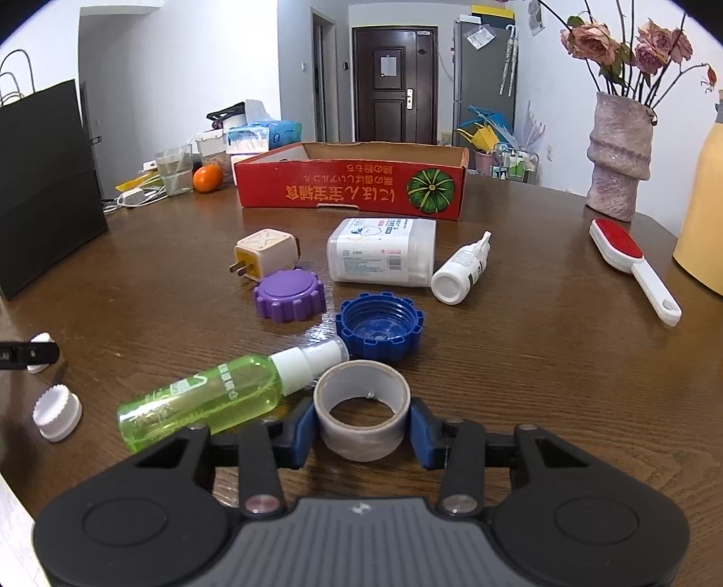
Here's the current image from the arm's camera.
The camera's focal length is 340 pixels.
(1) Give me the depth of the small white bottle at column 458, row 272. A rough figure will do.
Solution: 0.24 m
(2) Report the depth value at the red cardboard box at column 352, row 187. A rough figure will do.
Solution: 0.41 m
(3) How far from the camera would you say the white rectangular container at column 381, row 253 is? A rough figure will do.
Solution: 0.25 m
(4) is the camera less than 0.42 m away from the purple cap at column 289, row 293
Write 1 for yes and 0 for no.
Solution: 1
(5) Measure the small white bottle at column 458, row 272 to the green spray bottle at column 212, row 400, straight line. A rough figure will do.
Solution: 0.19 m
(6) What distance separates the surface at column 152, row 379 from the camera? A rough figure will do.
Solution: 0.19 m
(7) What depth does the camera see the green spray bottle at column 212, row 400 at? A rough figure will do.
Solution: 0.15 m
